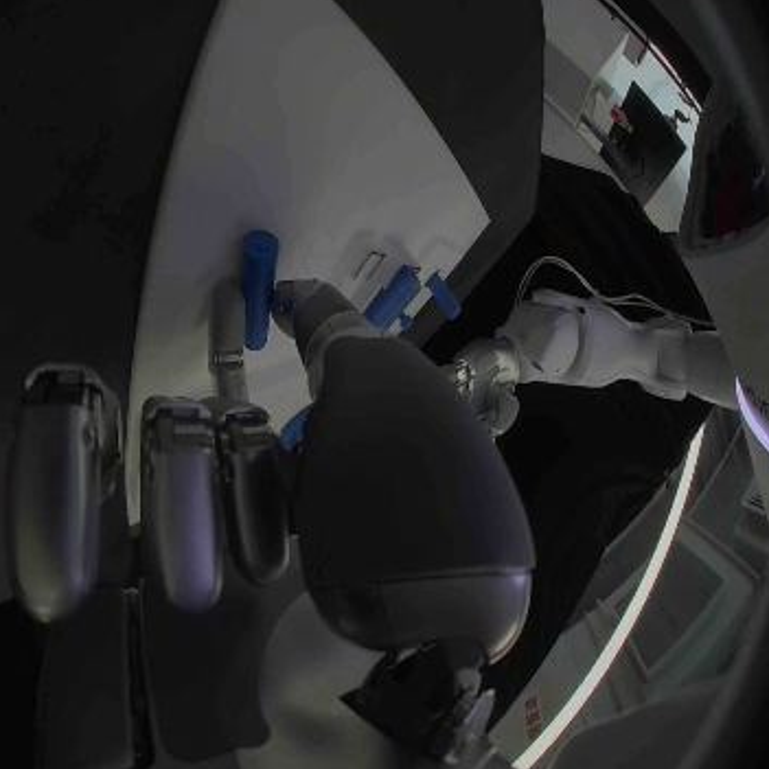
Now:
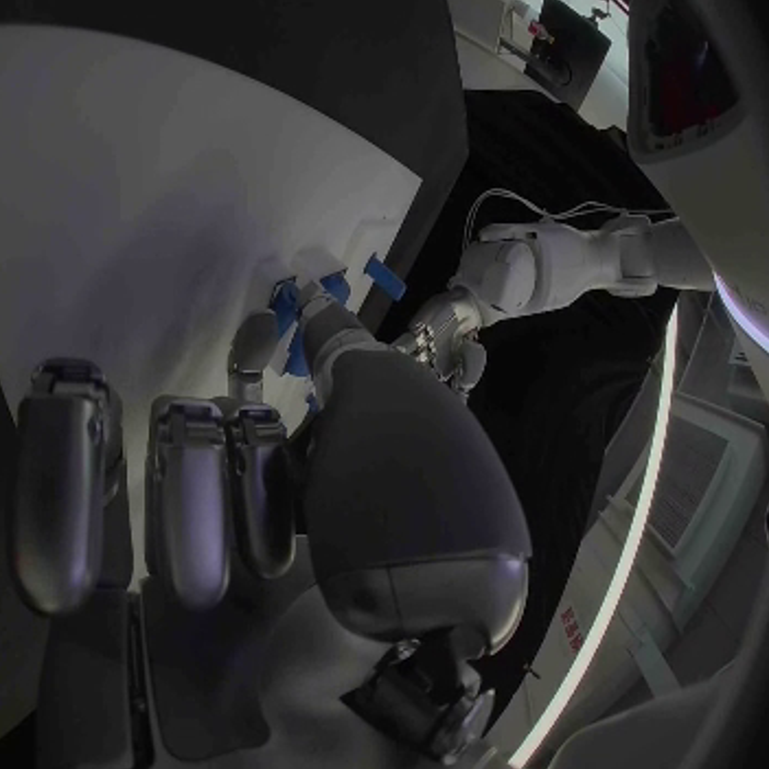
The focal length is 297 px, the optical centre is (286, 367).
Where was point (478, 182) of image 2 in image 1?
[538, 247]
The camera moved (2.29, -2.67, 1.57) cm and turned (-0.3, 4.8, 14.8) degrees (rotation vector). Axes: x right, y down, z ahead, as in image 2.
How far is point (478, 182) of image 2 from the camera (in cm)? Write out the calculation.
Match in image 1: (538, 247)
Lens distortion: too large to triangulate
Depth ≈ 89.4 cm
